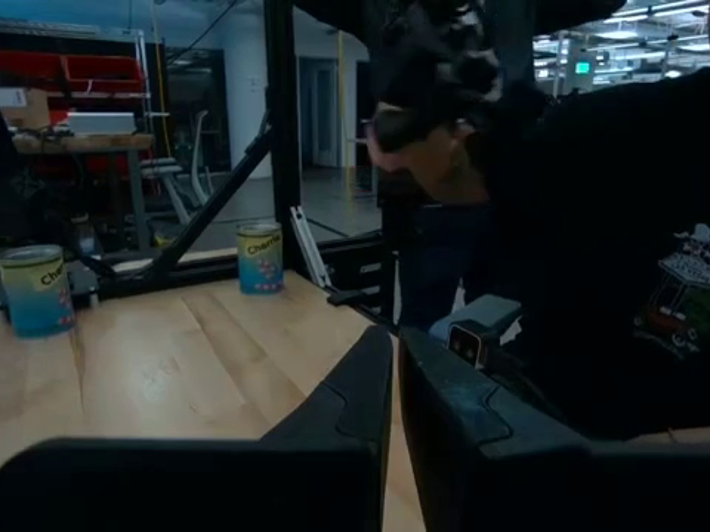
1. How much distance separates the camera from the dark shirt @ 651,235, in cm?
about 45.3 cm
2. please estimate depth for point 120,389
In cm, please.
about 46.3 cm
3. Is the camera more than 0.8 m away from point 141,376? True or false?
false
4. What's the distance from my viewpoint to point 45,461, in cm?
about 3.4 cm
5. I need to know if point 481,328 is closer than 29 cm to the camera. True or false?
false
